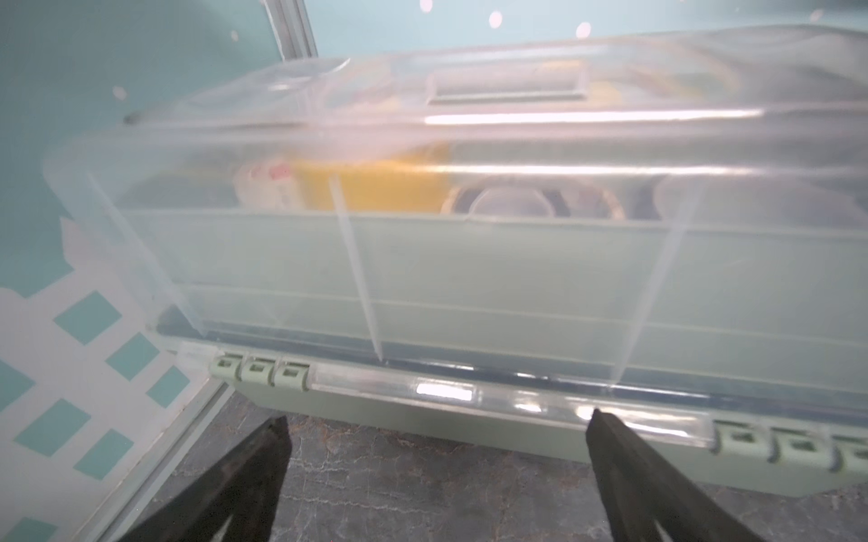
How far do I shift left or right to line up with the plastic box at x=562, y=215? Measure in inches.
=> Right by 1.6 inches.
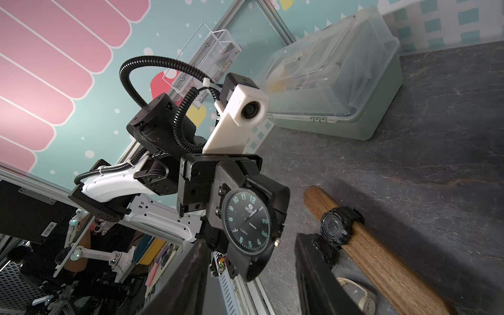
How far do I shift left or right to line up with the black round-faced wristwatch at x=254, y=205? Measure in inches.
=> Right by 0.2 inches.
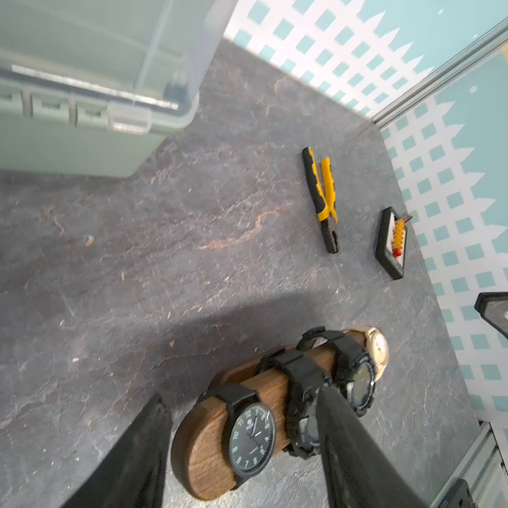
How far do I shift left or right to line up with the wooden stand at x=201, y=468? Measure in inches.
=> Left by 0.9 inches.
